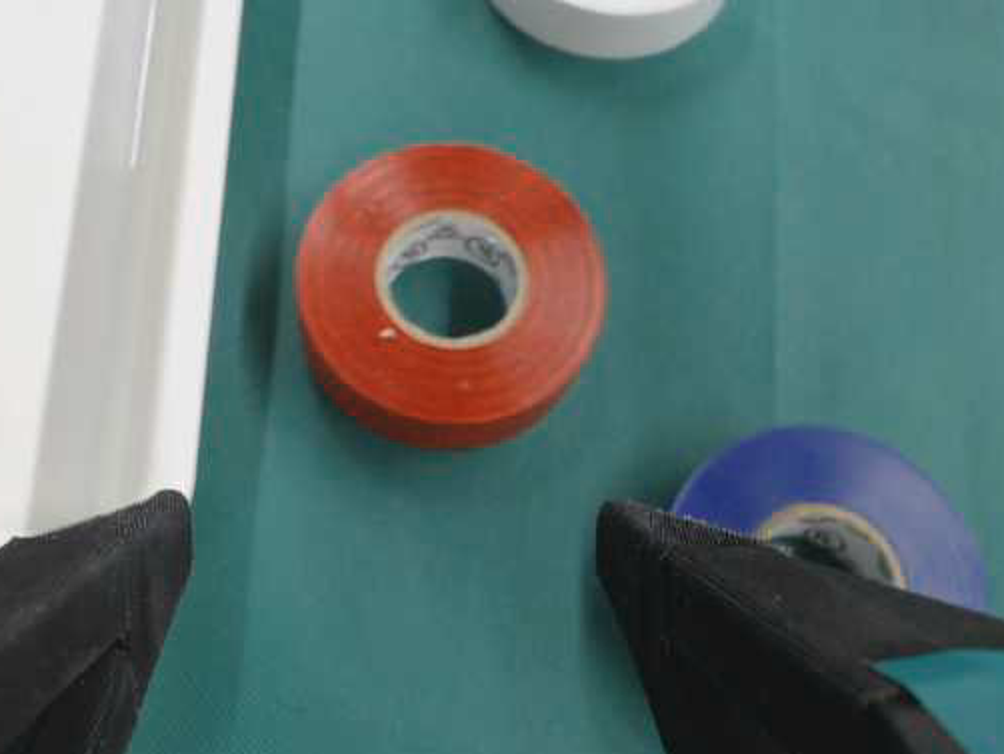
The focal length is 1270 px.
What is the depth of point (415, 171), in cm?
31.3
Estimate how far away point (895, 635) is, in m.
0.104
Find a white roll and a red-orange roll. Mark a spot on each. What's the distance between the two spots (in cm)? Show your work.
White roll: pixel (591, 35), depth ≈ 33.9 cm
Red-orange roll: pixel (461, 201), depth ≈ 31.1 cm
Gap in the image plane ≈ 6.2 cm
Depth gap = 33.9 − 31.1 = 2.8 cm
Total distance = √(gap in the image plane² + depth gap²) = √(6.2² + 2.8²) = 6.8 cm
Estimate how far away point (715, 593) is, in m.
0.124
